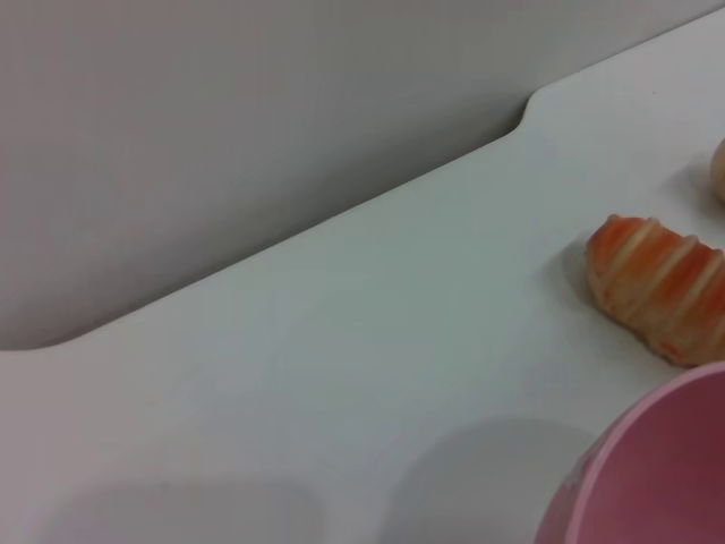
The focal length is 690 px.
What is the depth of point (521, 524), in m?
0.290
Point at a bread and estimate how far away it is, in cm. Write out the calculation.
Pixel: (663, 289)
Edge pixels: (654, 220), (654, 353)
Size in the image = 353 − 220 = 133 px
Actual size ≈ 6.8 cm
Distance from the camera = focal length × actual size / size in the image = 690 × 6.8 / 133 = 35.3 cm
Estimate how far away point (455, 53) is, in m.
0.408
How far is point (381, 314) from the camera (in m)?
0.353
